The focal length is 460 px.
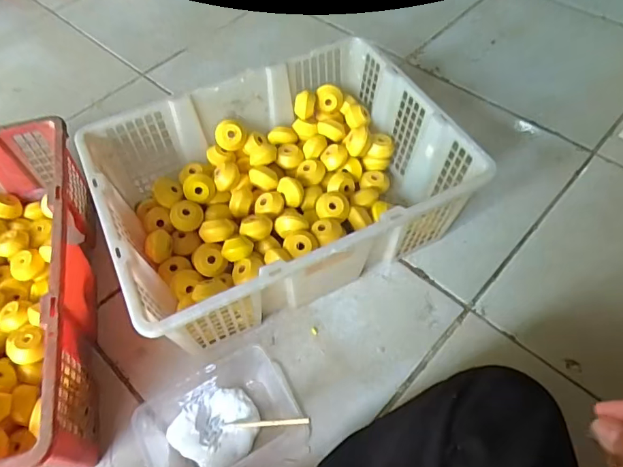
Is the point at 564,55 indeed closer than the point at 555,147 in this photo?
No

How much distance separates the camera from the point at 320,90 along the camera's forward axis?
767 millimetres

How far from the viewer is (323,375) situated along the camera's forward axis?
611mm

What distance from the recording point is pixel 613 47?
934 mm

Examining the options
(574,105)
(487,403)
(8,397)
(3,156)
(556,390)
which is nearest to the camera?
(487,403)

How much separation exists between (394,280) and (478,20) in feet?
2.32

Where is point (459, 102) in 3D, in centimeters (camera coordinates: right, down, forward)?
(27.9, -24.8, 88.2)

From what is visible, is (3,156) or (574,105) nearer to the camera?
(3,156)

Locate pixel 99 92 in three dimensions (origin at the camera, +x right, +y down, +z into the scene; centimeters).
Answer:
(-45.1, -29.8, 95.5)

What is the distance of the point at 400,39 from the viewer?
3.535 feet

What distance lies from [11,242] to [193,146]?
302 mm

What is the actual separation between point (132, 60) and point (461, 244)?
0.81 meters

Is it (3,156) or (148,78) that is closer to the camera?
(3,156)

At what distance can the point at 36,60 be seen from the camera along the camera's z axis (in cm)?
103.0

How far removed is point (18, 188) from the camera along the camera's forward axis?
0.71 m

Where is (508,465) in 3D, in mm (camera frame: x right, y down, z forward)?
(165, 195, 392)

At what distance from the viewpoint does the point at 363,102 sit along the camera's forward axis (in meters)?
0.80

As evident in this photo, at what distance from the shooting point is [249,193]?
69.9cm

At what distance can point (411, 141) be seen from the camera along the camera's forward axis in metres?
0.72

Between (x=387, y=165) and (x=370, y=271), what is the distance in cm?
19.5

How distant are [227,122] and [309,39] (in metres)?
0.44

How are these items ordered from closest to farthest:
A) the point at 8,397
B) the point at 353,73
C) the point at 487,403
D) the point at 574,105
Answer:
1. the point at 487,403
2. the point at 8,397
3. the point at 353,73
4. the point at 574,105

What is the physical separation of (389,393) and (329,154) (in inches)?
14.73
